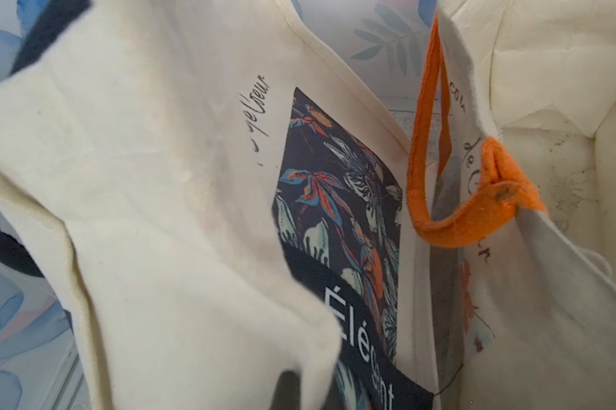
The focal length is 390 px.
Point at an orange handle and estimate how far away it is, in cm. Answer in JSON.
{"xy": [506, 189], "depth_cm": 14.5}
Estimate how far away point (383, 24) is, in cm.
44.9
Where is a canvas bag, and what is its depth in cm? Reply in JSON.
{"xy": [127, 148], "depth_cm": 8.9}
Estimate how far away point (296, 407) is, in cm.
7.6
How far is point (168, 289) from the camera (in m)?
0.110
